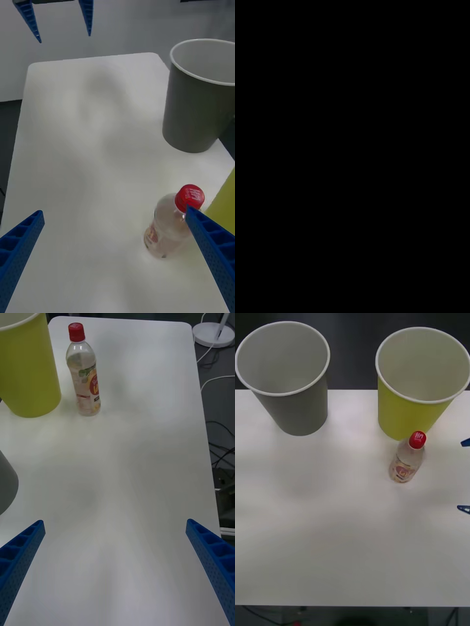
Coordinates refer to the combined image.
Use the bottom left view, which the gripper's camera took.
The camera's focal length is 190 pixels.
| the bottle at (85, 376) - width | 0.057 metres |
| physical length of the bottle at (85, 376) | 0.209 metres |
| the bottle at (85, 376) z distance from camera | 0.433 metres |
| the green bin at (26, 367) camera range | 0.416 metres |
